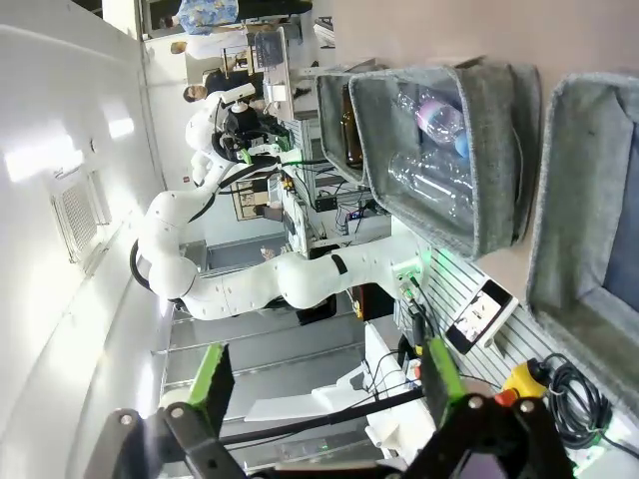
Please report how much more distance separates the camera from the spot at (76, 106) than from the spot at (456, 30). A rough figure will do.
214 centimetres
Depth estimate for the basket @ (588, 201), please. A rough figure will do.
26 centimetres
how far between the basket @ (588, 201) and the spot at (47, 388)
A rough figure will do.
260 centimetres
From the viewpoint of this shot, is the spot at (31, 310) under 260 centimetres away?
yep
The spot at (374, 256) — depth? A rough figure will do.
95 centimetres
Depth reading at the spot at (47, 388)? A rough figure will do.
167 centimetres
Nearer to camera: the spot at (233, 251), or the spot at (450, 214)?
the spot at (450, 214)
